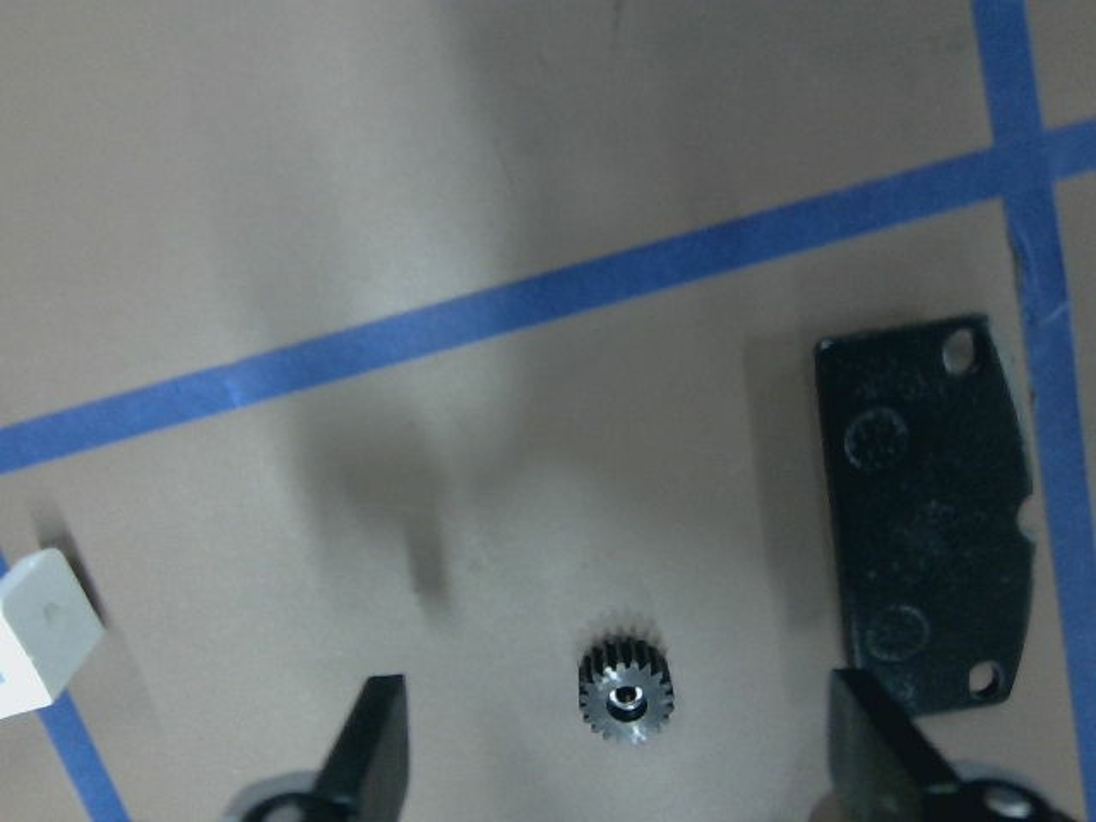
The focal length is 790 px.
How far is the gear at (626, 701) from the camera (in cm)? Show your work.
True size ~ 2.3 cm
Endpoints: (626, 637), (626, 740)
Apparent size = 740 - 637 = 103 px
Distance = focal length * true size / apparent size = 790 * 2.3 / 103 = 17.6 cm
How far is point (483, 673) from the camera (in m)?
0.19
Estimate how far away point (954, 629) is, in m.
0.17
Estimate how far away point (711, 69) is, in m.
0.16
